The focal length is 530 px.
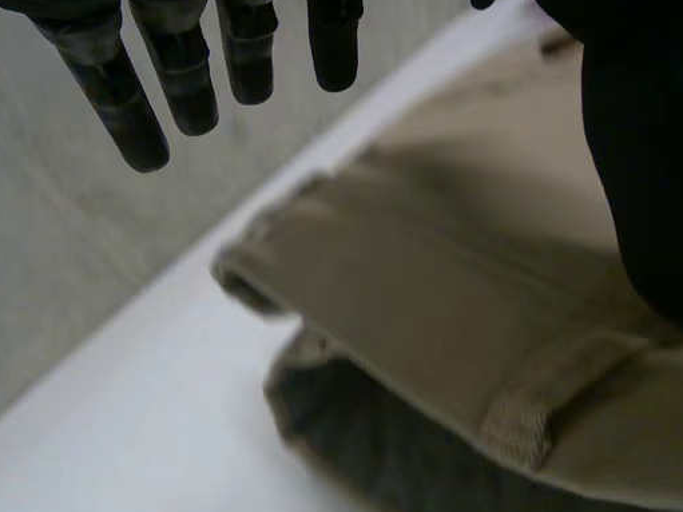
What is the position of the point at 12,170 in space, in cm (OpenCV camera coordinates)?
(-33.2, -8.6, 53.6)

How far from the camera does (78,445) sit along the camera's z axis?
0.35 meters

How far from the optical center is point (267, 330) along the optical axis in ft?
1.09

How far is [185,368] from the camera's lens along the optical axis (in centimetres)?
35.7

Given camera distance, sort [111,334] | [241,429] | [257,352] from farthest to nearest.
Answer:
[111,334], [257,352], [241,429]

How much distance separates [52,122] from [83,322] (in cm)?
21.5

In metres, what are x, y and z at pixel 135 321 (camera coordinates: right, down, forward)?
(-0.206, 0.066, 0.525)

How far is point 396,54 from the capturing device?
2.570ft

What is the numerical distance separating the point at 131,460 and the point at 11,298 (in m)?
0.34

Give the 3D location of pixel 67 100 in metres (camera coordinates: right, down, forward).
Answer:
(-0.287, -0.163, 0.559)

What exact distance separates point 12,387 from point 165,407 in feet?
1.05

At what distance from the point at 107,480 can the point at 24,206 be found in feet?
1.19

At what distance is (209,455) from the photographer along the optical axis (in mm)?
258

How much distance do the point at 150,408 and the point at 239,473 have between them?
130mm

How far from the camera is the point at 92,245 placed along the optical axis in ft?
1.90

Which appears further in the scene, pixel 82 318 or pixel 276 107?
pixel 276 107

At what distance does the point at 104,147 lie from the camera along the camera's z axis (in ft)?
1.91

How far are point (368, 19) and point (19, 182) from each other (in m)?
0.50

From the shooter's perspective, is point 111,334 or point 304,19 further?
point 304,19

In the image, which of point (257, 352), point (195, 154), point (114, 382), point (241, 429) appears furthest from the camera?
point (195, 154)

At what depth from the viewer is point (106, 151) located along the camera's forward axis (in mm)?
582

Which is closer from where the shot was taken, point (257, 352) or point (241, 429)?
point (241, 429)

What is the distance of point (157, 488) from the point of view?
0.26m
